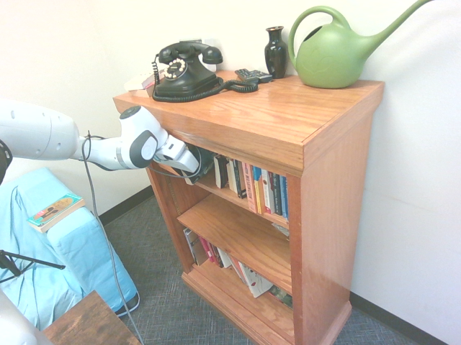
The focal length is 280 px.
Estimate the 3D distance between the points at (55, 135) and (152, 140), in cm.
26.4
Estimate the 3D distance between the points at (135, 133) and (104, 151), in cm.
10.9
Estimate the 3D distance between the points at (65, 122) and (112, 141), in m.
0.214
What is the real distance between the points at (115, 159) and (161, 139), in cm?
14.4
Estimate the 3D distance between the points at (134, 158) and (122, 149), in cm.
4.1
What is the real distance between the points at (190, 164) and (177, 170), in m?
0.134
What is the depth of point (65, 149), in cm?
58.3
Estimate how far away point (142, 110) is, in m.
0.787
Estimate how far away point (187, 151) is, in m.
0.874
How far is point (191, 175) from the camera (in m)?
1.006
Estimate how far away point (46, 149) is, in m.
0.551
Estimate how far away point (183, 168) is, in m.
0.919
